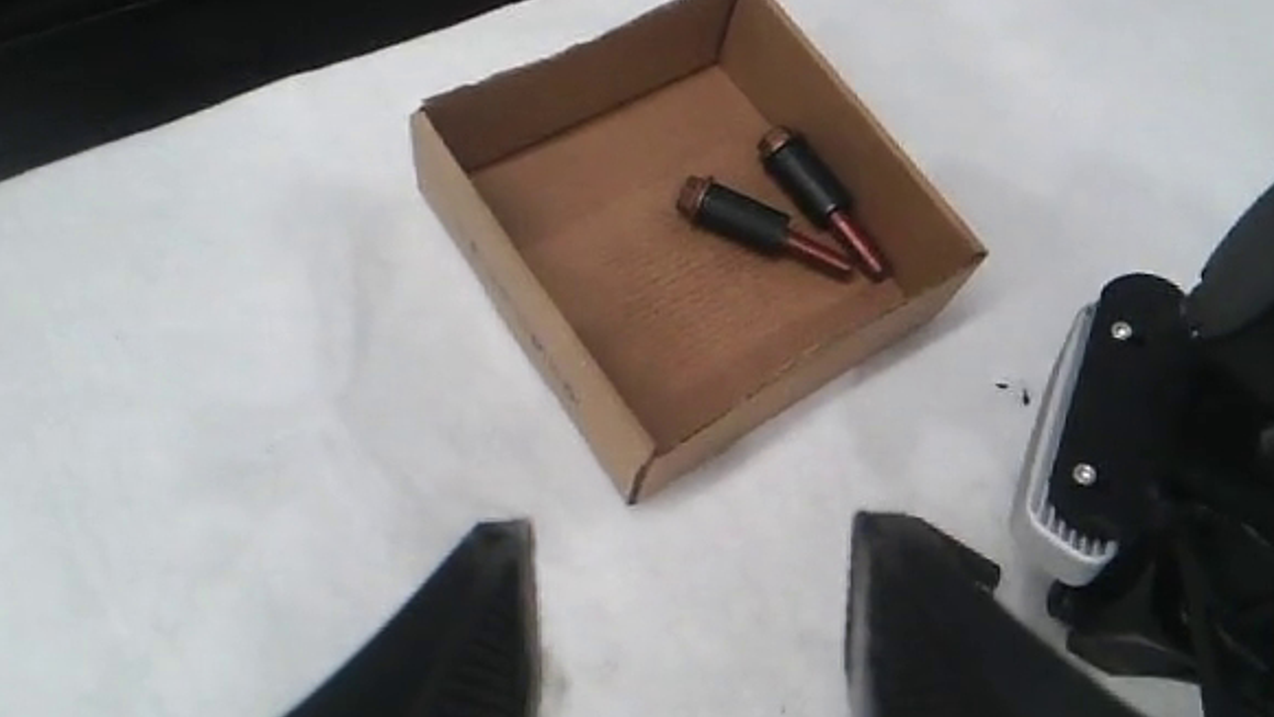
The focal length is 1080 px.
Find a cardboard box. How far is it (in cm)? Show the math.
Location: (672, 336)
Edge pixels: (588, 44), (812, 390)
Apparent span = √((812 - 588)² + (390 - 44)²) = 412 px
True span ≈ 15.4 cm
Distance = focal length × true span / apparent span = 1080 × 15.4 / 412 = 40.4 cm
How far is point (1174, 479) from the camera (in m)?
0.27
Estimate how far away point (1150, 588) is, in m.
0.28
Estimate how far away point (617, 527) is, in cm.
36.9
